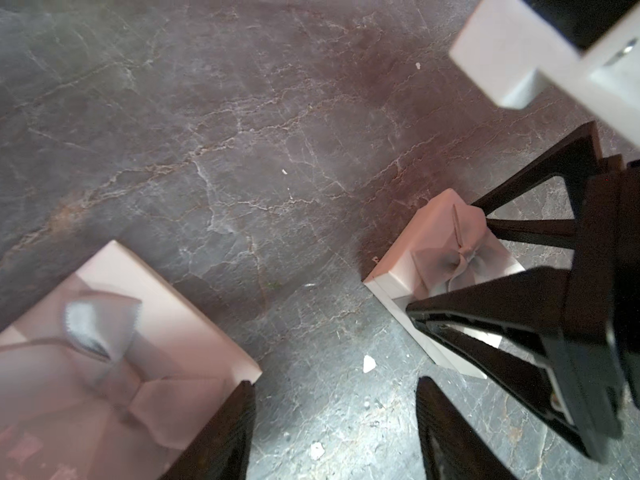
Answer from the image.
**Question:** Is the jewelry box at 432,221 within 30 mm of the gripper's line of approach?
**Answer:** No

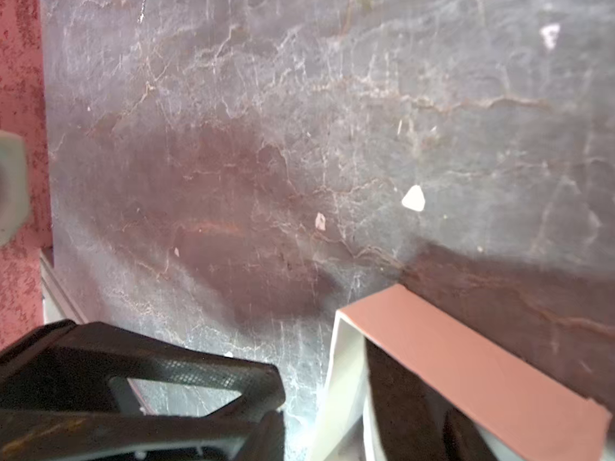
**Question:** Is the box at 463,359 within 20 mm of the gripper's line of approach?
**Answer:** No

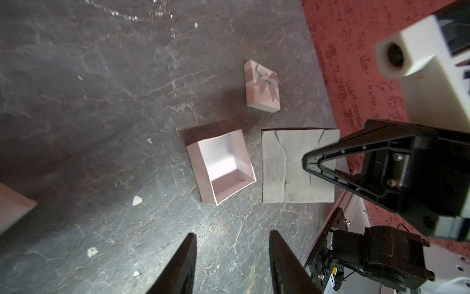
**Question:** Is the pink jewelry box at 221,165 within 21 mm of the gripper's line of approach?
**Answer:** No

